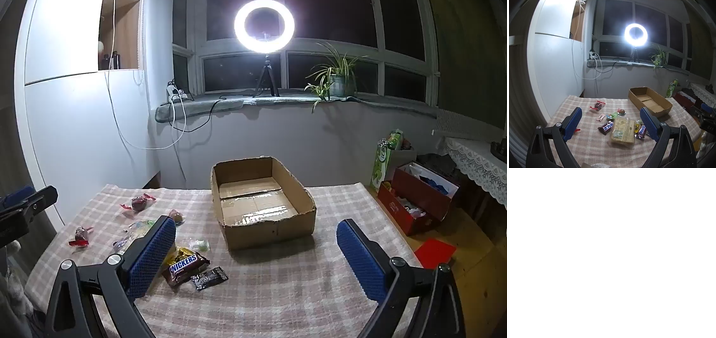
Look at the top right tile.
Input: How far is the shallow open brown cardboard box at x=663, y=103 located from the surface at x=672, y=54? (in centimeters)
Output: 174.4 cm.
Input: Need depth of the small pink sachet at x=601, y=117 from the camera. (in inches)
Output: 13.3 in.
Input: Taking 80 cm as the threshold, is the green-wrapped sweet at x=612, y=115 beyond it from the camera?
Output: No.
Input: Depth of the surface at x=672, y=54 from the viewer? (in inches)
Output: 54.6 in.
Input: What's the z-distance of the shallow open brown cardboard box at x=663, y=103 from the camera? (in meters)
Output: 0.397 m.
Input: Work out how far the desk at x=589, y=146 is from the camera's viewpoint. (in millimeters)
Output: 201 mm.
